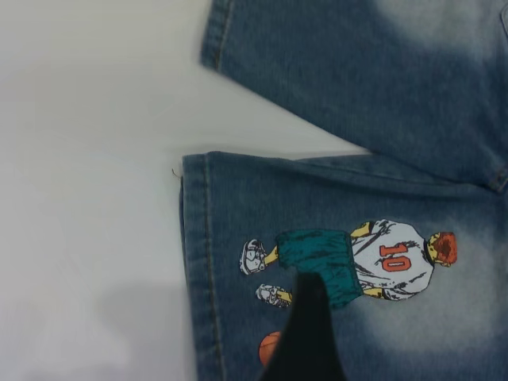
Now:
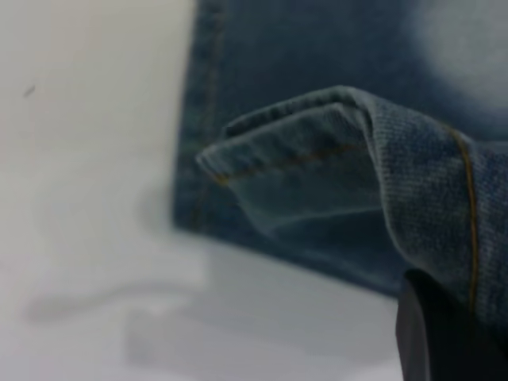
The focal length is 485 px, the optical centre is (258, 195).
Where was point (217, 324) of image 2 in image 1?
[254, 146]
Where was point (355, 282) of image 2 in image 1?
[342, 136]
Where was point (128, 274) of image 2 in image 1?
[202, 110]
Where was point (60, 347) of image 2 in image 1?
[158, 142]
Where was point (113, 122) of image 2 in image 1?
[200, 24]
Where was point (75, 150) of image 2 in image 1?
[176, 36]
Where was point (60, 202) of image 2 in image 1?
[164, 63]
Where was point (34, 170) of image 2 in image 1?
[150, 43]
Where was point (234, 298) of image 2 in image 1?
[266, 134]
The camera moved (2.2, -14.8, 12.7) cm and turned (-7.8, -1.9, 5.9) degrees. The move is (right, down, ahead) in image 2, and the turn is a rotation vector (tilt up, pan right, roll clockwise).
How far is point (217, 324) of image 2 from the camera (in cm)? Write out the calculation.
Same point in image 1: (254, 146)
Lens distortion: small
Corrected for the turn = (254, 146) rotated by (7.8, 1.9, -5.9) degrees = (262, 78)
Disparity in y = 78 - 324 = -246 px
Pixels from centre = 78 - 195 = -117 px
Depth = (focal length * move down - pixels from centre * move ahead) / disparity = (485 * (-14.8) - (-117) * 12.7) / (-246) = (-7178 - (-1485.9)) / (-246) = -5692.1 / (-246) = 23.1 cm
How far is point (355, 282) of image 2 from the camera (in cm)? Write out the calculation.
Same point in image 1: (342, 136)
Lens distortion: small
Corrected for the turn = (342, 136) rotated by (7.8, 1.9, -5.9) degrees = (351, 57)
Disparity in y = 57 - 282 = -225 px
Pixels from centre = 57 - 195 = -138 px
Depth = (focal length * move down - pixels from centre * move ahead) / disparity = (485 * (-14.8) - (-138) * 12.7) / (-225) = (-7178 - (-1752.6)) / (-225) = -5425.4 / (-225) = 24.1 cm
